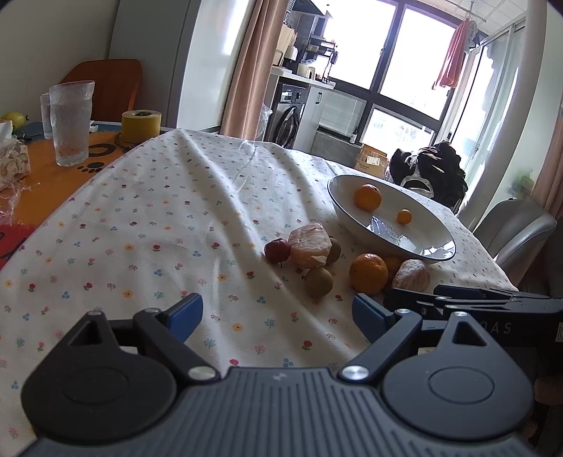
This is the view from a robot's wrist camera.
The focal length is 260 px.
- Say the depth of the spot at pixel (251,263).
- 9.1 inches.
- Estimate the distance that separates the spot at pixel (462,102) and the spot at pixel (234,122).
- 76.0 inches.
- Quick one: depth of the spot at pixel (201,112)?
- 38.4 inches.
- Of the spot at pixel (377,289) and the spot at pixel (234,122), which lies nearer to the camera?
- The spot at pixel (377,289).
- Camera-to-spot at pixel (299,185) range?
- 15.6 inches.
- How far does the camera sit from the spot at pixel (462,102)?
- 63.6 inches.
